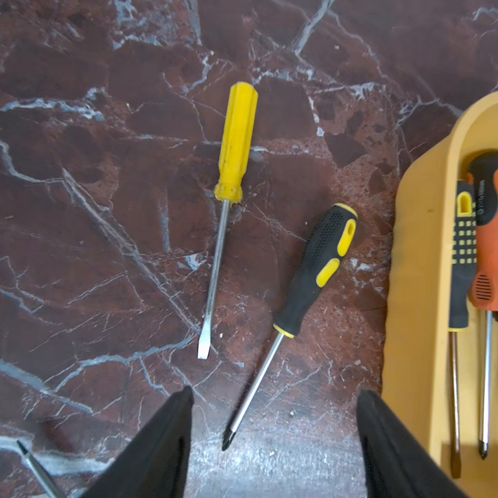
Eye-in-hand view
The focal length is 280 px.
Suppose the picture is spun 180°: on which side of the black-and-yellow rubber-handled screwdriver at (323, 255) does the orange screwdriver at (491, 170) land, left or right? left
If the orange screwdriver at (491, 170) is going to bump into the black-and-yellow rubber-handled screwdriver at (323, 255) by moving sideways, it has to move which way in the picture, left or right? left
